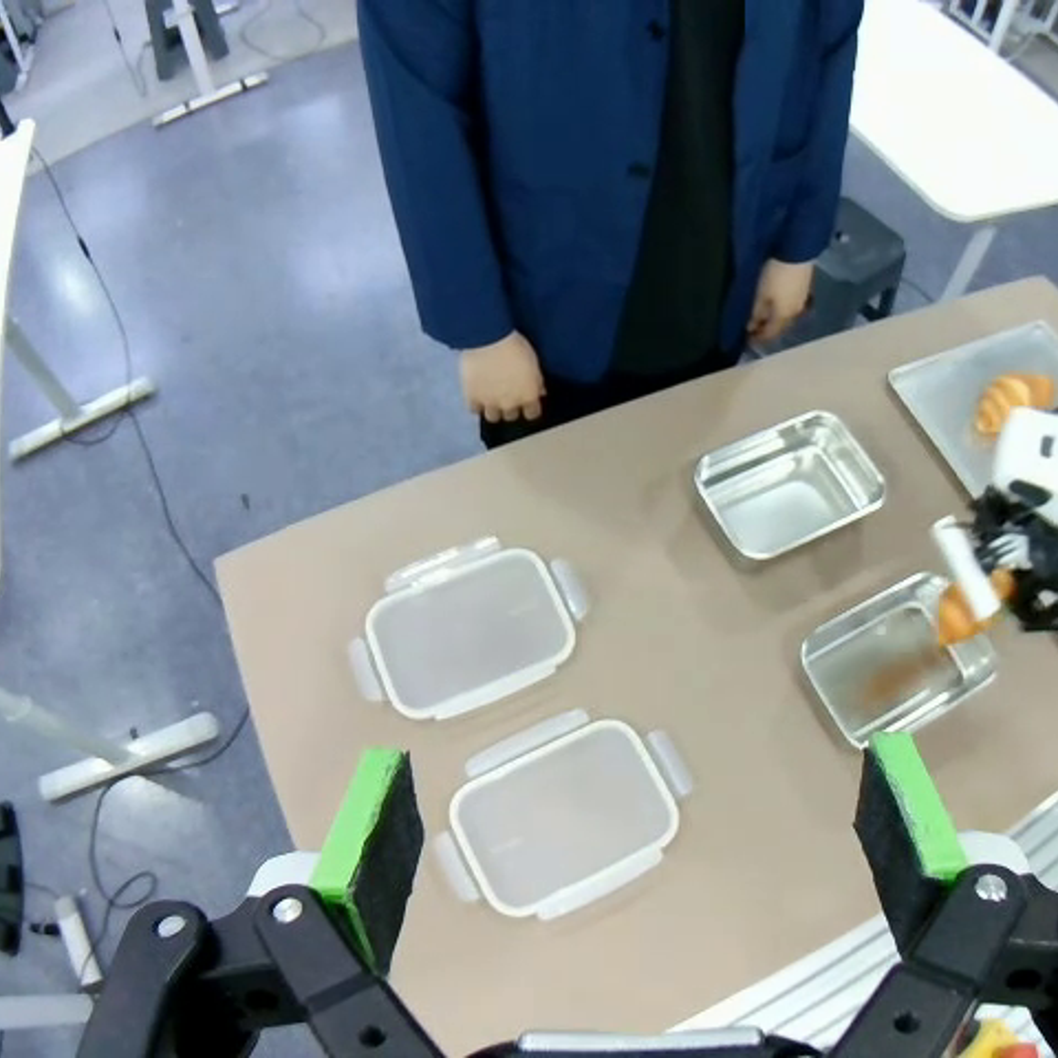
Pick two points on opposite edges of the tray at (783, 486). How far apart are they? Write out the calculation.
Real size ~ 12.7 cm
Edges: (764, 430), (815, 538)
Apparent size = sqrt((815 - 764)**2 + (538 - 430)**2) = 119 px
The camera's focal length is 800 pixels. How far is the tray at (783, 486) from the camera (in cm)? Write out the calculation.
Distance = focal length * real size / apparent size = 800 * 12.7 / 119 = 85.4 cm
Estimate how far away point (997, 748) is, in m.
0.74
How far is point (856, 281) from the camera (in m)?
1.66
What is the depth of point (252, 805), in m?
1.48
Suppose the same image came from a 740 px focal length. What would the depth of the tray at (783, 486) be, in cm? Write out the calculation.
Distance = focal length * real size / apparent size = 740 * 12.7 / 119 = 79.0 cm
